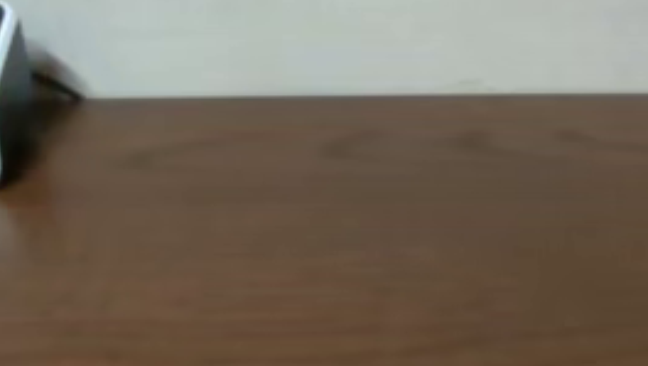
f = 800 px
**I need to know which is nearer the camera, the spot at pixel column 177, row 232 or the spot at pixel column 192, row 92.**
Looks like the spot at pixel column 177, row 232.

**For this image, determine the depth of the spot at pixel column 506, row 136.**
21.3 in, roughly.

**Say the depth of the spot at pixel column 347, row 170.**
Roughly 19.8 in.

